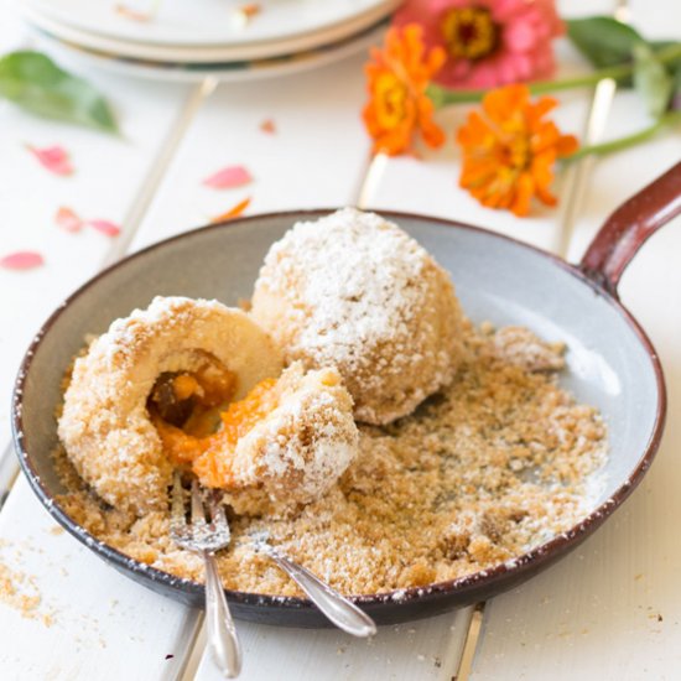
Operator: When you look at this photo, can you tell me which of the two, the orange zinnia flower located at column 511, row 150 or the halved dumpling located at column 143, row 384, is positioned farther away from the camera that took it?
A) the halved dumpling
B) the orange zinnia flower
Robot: B
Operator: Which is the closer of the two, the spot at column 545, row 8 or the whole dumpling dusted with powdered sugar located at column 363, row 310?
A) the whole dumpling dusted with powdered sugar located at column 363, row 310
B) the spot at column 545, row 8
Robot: A
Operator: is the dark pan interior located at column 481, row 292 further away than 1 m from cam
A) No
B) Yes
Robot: A
